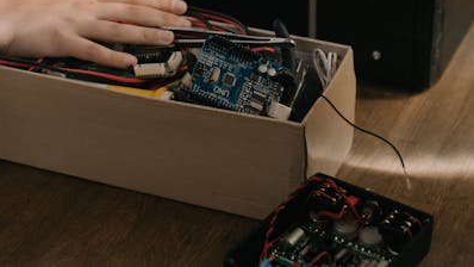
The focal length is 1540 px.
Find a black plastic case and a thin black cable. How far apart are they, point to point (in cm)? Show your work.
Black plastic case: at (303, 215), depth ≈ 110.8 cm
Thin black cable: at (368, 132), depth ≈ 119.9 cm
Difference across the image ≈ 8.0 cm
Depth difference = 119.9 - 110.8 = 9.1 cm
Distance = √(difference across the image² + depth difference²) = √(8.0² + 9.1²) = 12.1 cm
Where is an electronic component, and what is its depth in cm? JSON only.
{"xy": [236, 79], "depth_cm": 112.8}
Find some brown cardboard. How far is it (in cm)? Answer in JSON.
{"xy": [158, 137], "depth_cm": 114.4}
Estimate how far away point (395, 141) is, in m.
1.21
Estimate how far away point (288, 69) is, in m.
1.14
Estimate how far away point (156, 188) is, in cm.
116.7
